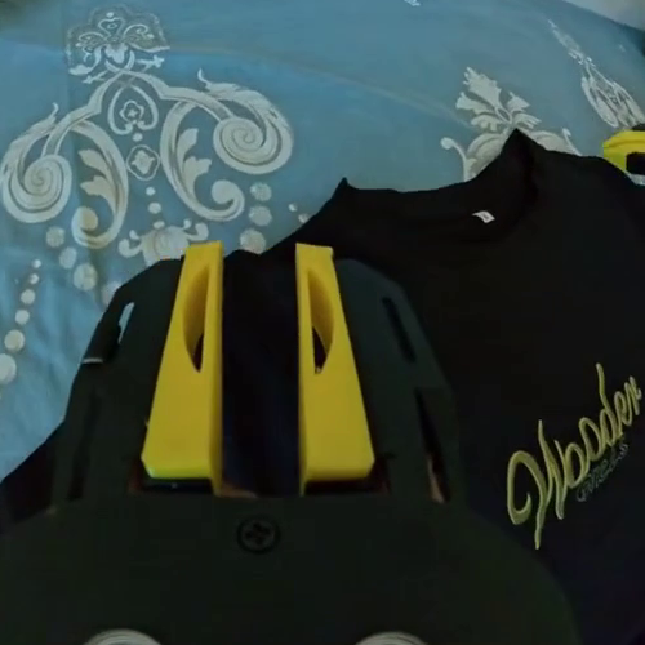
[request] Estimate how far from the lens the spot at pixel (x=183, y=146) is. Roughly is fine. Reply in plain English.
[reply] I'd estimate 25 cm.
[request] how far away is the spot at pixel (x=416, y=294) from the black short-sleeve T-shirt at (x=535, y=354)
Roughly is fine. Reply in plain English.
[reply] Around 13 cm.
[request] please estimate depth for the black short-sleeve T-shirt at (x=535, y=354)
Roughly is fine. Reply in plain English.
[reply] It's roughly 29 cm from the lens.
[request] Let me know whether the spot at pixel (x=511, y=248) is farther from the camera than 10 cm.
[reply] Yes
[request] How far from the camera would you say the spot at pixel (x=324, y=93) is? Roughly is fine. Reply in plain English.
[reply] Maybe 30 cm.
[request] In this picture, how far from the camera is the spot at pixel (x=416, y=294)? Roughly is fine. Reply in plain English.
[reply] It's roughly 27 cm from the lens.
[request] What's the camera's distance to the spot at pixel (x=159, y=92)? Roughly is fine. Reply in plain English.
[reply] Its depth is about 25 cm.
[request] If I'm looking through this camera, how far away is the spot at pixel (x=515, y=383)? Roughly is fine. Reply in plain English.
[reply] Looks like 28 cm.
